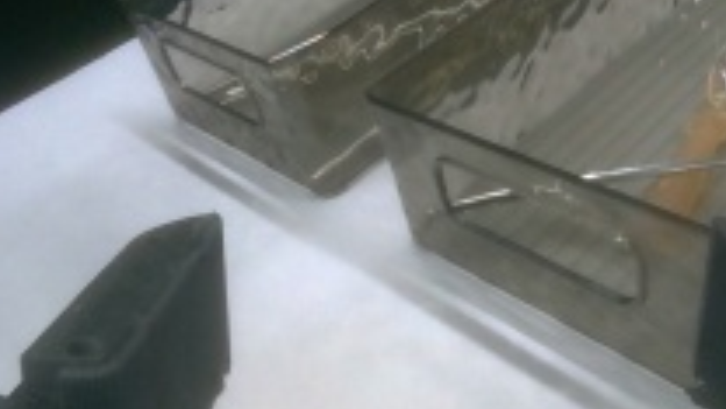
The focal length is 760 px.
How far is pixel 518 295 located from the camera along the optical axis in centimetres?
28.6

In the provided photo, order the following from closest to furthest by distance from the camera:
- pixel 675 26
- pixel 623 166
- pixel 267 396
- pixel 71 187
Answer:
pixel 267 396 < pixel 623 166 < pixel 675 26 < pixel 71 187

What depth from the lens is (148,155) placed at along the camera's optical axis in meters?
0.43

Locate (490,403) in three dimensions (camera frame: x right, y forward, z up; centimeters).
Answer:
(4.4, 25.7, -6.8)

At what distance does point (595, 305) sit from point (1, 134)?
0.40 metres

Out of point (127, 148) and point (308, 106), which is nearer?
point (308, 106)

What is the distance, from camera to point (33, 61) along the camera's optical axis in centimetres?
64.9

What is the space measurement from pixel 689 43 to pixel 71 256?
12.98 inches

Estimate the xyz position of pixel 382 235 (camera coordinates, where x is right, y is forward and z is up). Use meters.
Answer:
(0.009, 0.336, -0.014)

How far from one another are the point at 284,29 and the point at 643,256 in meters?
0.33

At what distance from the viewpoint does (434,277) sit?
1.014ft

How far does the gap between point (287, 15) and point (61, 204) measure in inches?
7.22

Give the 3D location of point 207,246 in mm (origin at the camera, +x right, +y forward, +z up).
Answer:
(-16, 78, -4)

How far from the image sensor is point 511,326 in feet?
0.92

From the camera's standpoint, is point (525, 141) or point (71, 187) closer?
point (525, 141)

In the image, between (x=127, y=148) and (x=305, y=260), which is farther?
(x=127, y=148)

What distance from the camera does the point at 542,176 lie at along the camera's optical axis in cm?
22.5

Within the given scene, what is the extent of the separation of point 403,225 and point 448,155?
82 mm

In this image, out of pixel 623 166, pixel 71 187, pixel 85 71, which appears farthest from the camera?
pixel 85 71

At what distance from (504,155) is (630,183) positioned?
0.357ft

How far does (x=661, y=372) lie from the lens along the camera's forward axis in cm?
24.5

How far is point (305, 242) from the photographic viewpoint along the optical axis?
0.35 m

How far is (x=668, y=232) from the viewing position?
19.9cm
